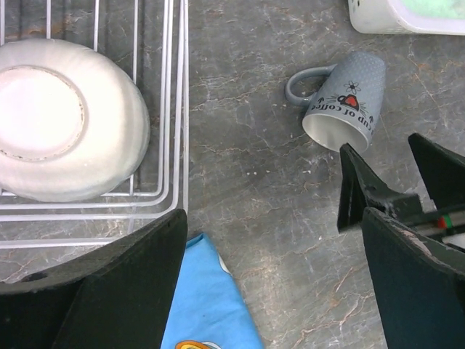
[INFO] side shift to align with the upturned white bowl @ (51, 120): 12.8 centimeters left
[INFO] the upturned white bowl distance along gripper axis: 5.9 centimeters
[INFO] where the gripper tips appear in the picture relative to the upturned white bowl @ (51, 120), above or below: below
